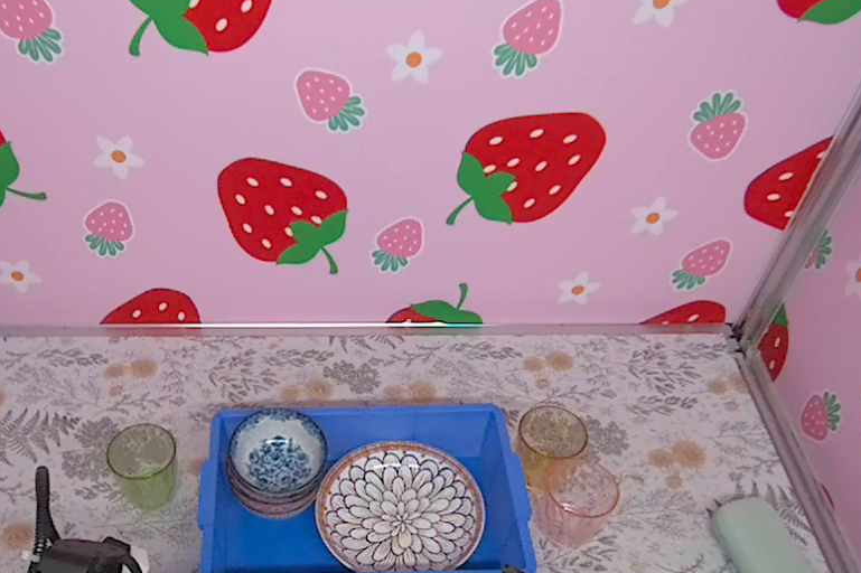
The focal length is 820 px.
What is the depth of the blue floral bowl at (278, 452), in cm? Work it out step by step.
Edges: (278, 407), (278, 496)
True span ≈ 10.7 cm
Span in the image = 496 - 407 = 89 px
Depth = focal length * true span / span in the image = 820 * 10.7 / 89 = 98.6 cm
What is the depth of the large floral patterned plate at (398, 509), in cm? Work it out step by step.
Edges: (312, 509), (485, 509)
True span ≈ 21.1 cm
Span in the image = 485 - 312 = 173 px
Depth = focal length * true span / span in the image = 820 * 21.1 / 173 = 100.0 cm
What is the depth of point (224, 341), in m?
1.239
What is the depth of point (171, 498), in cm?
104.4
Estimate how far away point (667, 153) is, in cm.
106.4
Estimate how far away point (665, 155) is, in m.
1.062
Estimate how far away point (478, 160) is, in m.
1.064
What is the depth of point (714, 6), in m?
0.916
